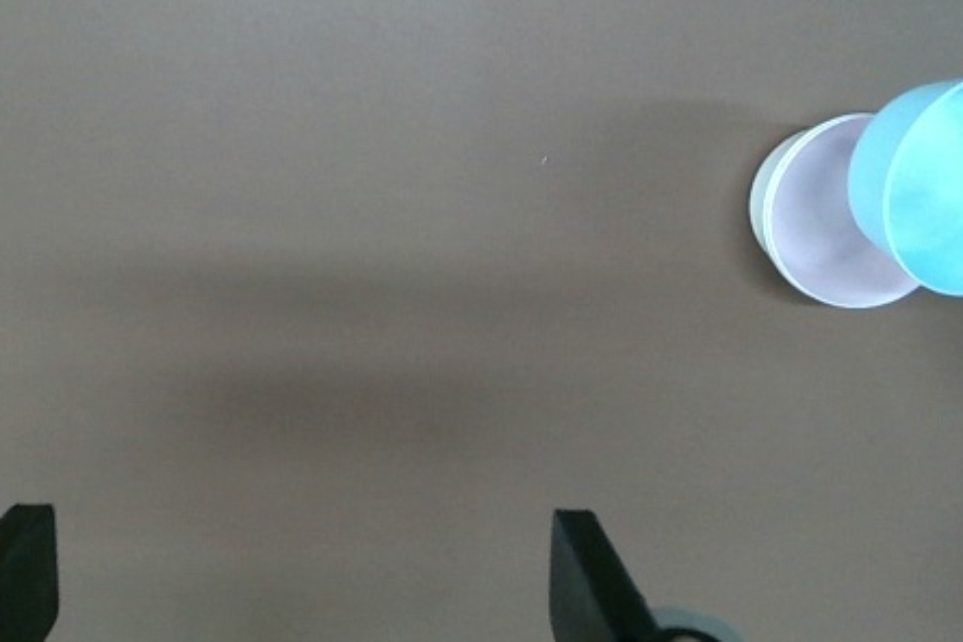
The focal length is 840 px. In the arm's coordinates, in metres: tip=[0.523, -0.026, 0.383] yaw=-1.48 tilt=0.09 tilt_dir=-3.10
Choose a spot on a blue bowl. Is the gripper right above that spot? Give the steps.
Blue bowl: at (948, 165)
Where the gripper would land: (346, 200)
Gap right in the picture ≈ 0.331 m
Gap up in the picture ≈ 0.027 m
Picture right, in the arm's axes = (cos(yaw), sin(yaw)) = (cos(-1.48), sin(-1.48)) = (0.091, -0.996)
Picture up, in the arm's axes = (-sin(yaw), cos(yaw)) = (0.996, 0.091)
Move = gap right × picture right + gap up × picture up = 0.331 × (0.091, -0.996) + 0.027 × (0.996, 0.091) = (0.057, -0.327) m
New position = tip + move = (0.523, -0.026) + (0.057, -0.327) = (0.580, -0.353) m
Length of the move = √(0.057² + (-0.327)²) = 0.332 m
Lined up (within 0.02 m)? 0.332 ≥ 0.02, so no
